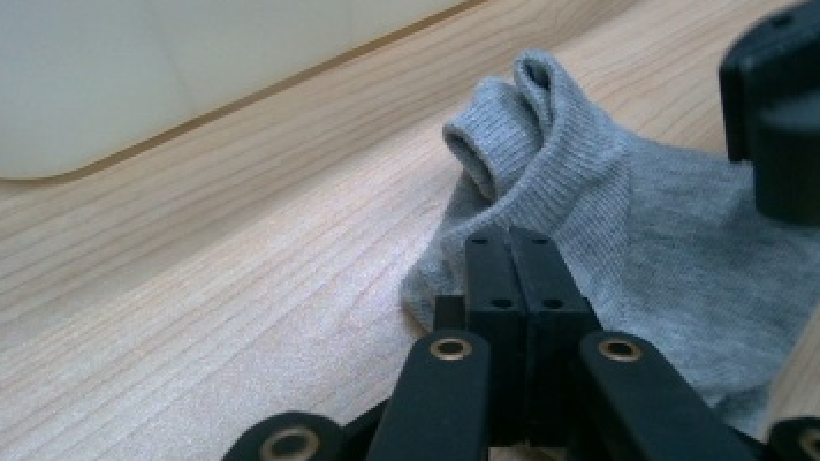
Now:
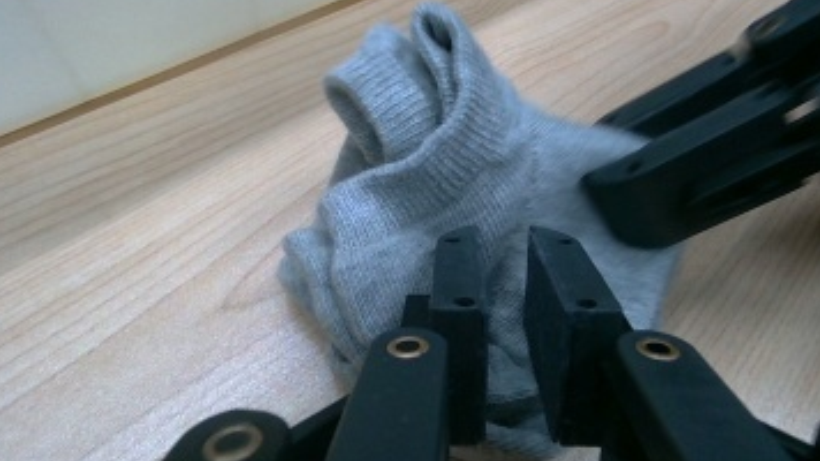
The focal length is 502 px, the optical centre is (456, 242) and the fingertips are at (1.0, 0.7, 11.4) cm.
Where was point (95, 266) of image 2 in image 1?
[214, 284]
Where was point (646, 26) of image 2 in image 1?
[718, 52]
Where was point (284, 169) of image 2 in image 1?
[384, 191]
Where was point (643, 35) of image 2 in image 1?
[716, 61]
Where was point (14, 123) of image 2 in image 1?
[129, 141]
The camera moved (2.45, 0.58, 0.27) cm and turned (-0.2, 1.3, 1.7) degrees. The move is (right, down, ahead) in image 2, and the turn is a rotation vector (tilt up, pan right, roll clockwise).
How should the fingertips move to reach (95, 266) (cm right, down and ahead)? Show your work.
Match in image 1: (214, 284)
Lens distortion: small
Without the rotation = (214, 284) rotated by (0.2, -1.3, -1.7) degrees = (201, 290)
Disparity in x = 201 − 95 = 106 px
Pixels from centre = 201 − 456 = -255 px
Depth = (focal length × move right − pixels from centre × move ahead) / disparity = (502 × 2.45 − (-255) × 0.27) / 106 = (1229.9 − (-68.85)) / 106 = 1298.75 / 106 = 12.3 cm
Right of the camera = (x − centre x) × depth / focal length = (95 − 456) × 12.3 / 502 = -8.8 cm
Down from the camera = (y − centre y) × depth / focal length = (266 − 242) × 12.3 / 502 = 0.6 cm
From the fingertips = (right, down, depth) − fingertips = (-8.8, 0.6, 12.3) − (1.0, 0.7, 11.4) = (-9.8, -0.1, 0.9) cm
Would the fingertips close on that exact spot? no
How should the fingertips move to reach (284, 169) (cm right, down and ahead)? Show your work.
Match in image 1: (384, 191)
Lens distortion: small
Without the rotation = (384, 191) rotated by (0.2, -1.3, -1.7) degrees = (371, 191)
Disparity in x = 371 − 284 = 87 px
Pixels from centre = 371 − 456 = -85 px
Depth = (focal length × move right − pixels from centre × move ahead) / disparity = (502 × 2.45 − (-85) × 0.27) / 87 = (1229.9 − (-22.95)) / 87 = 1252.85 / 87 = 14.4 cm
Right of the camera = (x − centre x) × depth / focal length = (284 − 456) × 14.4 / 502 = -4.9 cm
Down from the camera = (y − centre y) × depth / focal length = (169 − 242) × 14.4 / 502 = -2.1 cm
From the fingertips = (right, down, depth) − fingertips = (-4.9, -2.1, 14.4) − (1.0, 0.7, 11.4) = (-5.9, -2.8, 3.0) cm
Would the fingertips close on that exact spot? no
